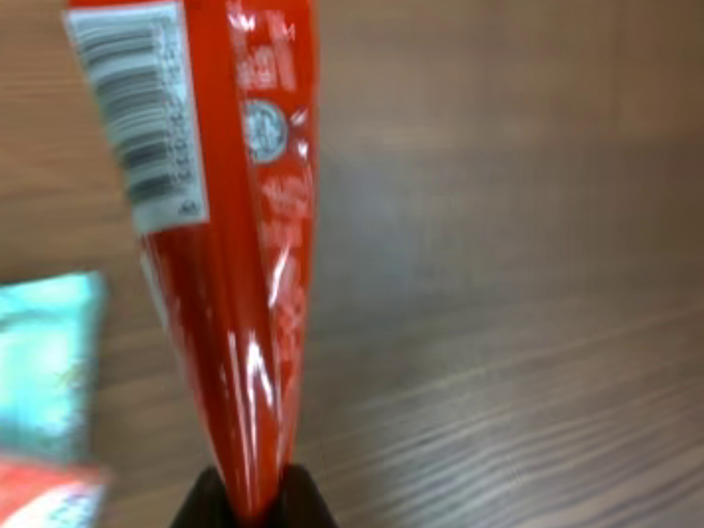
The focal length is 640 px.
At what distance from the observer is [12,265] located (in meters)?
0.207

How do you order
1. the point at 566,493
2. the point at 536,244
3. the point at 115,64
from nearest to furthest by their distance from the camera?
the point at 115,64, the point at 536,244, the point at 566,493

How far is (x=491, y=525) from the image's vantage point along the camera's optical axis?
368 mm

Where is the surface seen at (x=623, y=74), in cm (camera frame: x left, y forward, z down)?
(-15.3, 39.2, -10.8)

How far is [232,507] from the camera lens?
78 millimetres

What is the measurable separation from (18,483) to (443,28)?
26.2cm

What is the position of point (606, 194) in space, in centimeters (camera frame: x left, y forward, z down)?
(-14.4, 39.4, -4.0)

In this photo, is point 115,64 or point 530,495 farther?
point 530,495

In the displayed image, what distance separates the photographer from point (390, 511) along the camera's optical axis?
1.060 feet

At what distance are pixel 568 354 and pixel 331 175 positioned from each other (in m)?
0.195

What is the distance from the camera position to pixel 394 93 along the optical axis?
0.974ft

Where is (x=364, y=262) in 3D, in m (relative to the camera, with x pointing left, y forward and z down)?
(-0.005, 0.297, -0.001)

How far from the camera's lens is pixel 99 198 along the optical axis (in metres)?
0.223

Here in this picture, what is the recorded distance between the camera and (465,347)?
0.340 meters

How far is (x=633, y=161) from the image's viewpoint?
0.406 meters

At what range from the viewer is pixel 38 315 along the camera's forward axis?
195 mm

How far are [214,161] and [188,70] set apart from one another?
12 mm

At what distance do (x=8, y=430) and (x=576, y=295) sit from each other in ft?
1.017

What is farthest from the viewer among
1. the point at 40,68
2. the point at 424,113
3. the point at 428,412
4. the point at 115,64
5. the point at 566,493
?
the point at 566,493

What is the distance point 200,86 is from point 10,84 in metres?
0.157

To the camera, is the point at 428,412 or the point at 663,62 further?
the point at 663,62

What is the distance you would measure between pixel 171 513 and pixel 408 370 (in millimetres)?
130

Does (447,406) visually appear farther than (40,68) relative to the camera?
Yes
